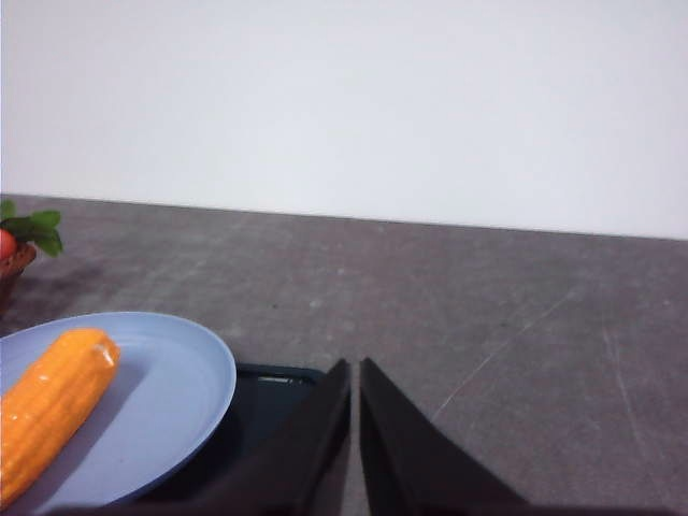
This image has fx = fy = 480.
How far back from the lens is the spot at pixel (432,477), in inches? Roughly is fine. That's 3 in.
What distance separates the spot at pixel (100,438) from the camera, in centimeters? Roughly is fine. I'd say 31 cm.
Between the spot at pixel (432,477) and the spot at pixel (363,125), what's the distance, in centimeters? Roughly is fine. Approximately 66 cm.
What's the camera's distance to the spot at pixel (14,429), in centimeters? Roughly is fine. About 26 cm.
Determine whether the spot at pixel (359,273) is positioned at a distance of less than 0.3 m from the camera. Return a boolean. false
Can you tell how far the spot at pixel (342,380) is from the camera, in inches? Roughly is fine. I'd estimate 4 in.
